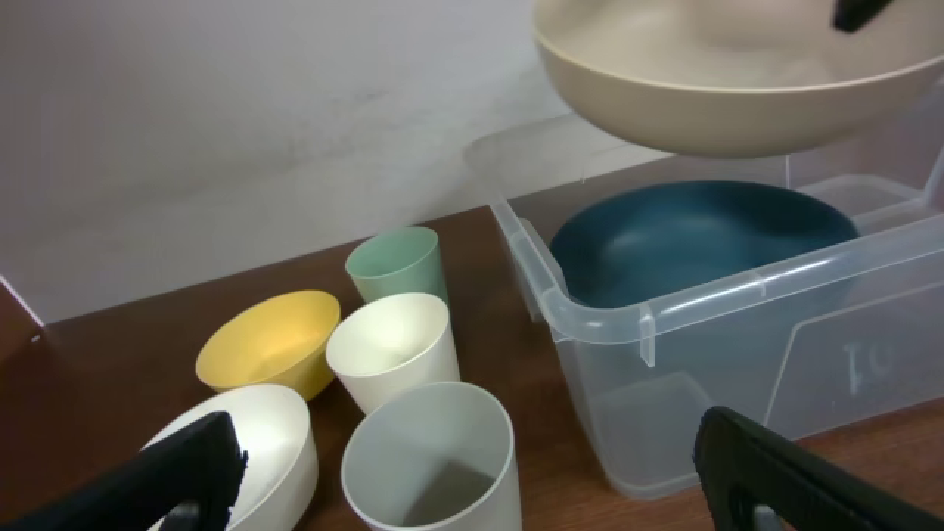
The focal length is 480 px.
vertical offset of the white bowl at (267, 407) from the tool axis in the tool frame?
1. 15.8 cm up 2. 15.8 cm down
2
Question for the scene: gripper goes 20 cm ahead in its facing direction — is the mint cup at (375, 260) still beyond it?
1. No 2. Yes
2
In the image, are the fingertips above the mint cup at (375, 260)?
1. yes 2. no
2
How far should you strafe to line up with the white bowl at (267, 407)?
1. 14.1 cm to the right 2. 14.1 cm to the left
2
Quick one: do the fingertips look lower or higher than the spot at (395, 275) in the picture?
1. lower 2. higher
1
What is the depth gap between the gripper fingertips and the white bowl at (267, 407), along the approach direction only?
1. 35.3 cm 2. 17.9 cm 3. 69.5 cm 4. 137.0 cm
2
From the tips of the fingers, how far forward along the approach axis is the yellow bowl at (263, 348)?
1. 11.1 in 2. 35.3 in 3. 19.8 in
1
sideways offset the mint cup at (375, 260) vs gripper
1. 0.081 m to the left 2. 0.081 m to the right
1
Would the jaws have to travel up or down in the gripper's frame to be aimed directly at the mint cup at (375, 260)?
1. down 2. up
1
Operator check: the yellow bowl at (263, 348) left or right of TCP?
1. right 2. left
2
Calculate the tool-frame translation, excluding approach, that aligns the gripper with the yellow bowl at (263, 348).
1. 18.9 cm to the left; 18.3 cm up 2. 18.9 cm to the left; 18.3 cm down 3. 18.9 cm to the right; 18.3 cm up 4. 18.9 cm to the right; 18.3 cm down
2
